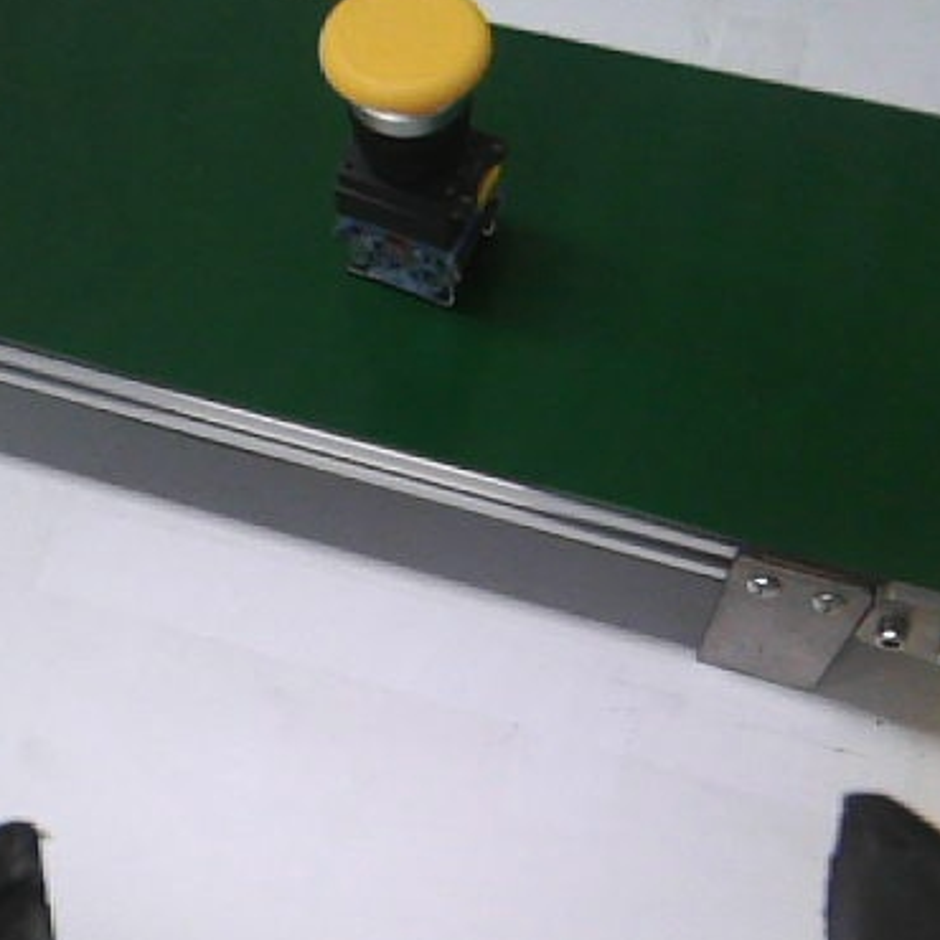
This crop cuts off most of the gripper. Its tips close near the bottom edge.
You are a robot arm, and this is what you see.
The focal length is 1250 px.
Prompt: how far left right up down to get on the yellow button at (405, 47)
Use cm. Positive means left and down.
Response: +1.0, -8.0

